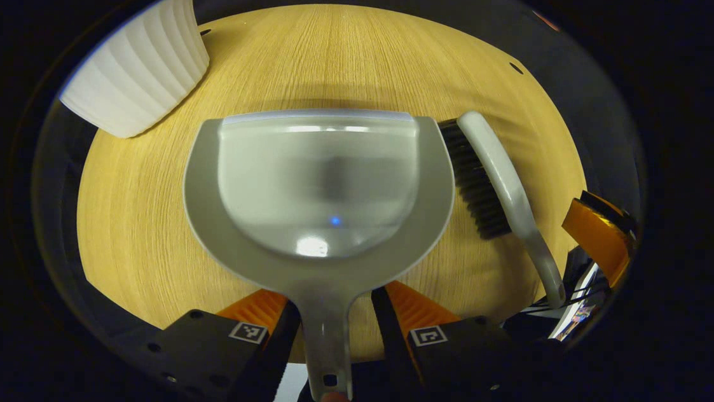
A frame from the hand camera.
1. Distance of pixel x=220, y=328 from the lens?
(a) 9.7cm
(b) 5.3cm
b
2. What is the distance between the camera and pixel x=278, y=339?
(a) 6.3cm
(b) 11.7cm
a
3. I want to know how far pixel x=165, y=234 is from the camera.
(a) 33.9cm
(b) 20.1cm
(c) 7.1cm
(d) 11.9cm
d
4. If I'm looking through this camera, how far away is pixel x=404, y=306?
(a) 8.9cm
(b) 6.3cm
a
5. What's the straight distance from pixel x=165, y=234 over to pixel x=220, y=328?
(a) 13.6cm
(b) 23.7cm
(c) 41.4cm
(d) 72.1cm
a
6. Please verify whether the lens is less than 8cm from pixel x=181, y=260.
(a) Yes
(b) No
b
